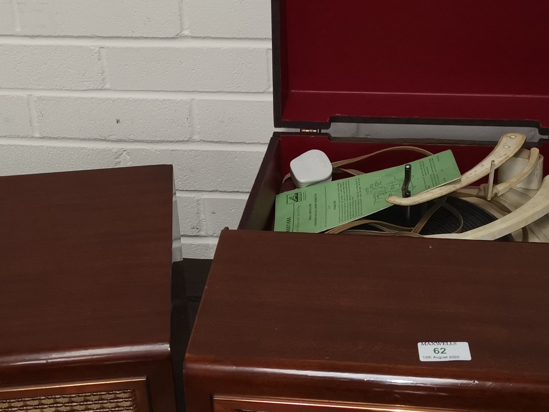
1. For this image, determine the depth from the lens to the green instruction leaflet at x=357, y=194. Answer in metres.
Looking through the camera, the green instruction leaflet at x=357, y=194 is about 1.63 meters away.
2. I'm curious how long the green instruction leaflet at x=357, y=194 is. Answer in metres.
The span of the green instruction leaflet at x=357, y=194 along its longest direction is 0.21 meters.
